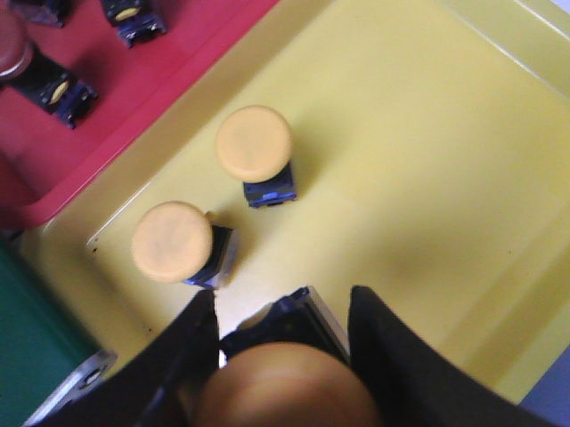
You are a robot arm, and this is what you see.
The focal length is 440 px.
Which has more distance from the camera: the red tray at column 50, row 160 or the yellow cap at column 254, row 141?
The red tray

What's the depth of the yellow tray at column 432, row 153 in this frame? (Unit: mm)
About 276 mm

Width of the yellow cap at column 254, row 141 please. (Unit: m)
About 0.036 m

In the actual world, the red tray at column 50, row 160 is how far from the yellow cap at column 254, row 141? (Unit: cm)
About 17.3 cm

